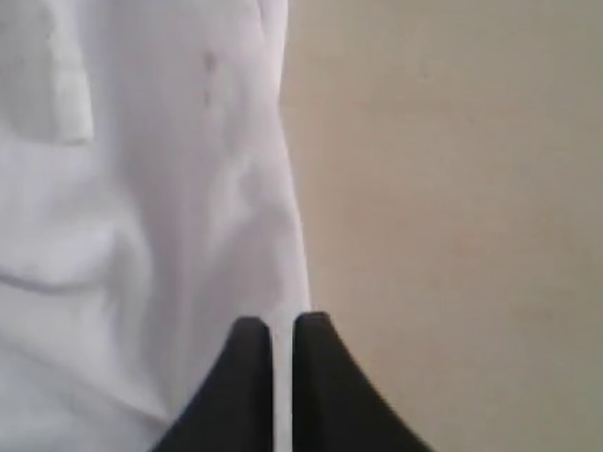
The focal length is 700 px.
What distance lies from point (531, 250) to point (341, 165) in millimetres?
56

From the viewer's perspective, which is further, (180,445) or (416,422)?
(416,422)

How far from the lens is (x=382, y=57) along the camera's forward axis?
191 mm

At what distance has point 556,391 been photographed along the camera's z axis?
19.6 centimetres

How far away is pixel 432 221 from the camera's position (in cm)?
19.5

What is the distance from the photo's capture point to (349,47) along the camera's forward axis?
192mm

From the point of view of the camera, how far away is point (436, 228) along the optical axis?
7.67 inches

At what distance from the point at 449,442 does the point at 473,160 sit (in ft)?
0.256

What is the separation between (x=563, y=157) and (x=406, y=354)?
6.8 centimetres

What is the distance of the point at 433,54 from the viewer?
0.190 m

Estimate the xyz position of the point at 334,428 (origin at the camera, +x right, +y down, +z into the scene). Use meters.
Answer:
(0.004, 0.023, 0.083)

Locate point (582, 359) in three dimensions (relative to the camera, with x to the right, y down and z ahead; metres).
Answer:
(0.075, 0.035, 0.194)

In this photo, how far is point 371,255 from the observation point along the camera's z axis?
7.76 inches

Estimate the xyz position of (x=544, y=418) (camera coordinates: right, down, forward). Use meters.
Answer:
(0.065, 0.052, 0.196)

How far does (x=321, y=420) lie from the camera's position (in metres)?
0.086

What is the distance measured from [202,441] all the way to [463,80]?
138mm

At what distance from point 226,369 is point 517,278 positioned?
0.119m

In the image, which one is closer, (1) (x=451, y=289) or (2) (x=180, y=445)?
(2) (x=180, y=445)

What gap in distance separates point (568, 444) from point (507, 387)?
0.021 metres

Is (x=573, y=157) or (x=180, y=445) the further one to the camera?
(x=573, y=157)

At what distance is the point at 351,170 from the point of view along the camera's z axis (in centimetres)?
19.5
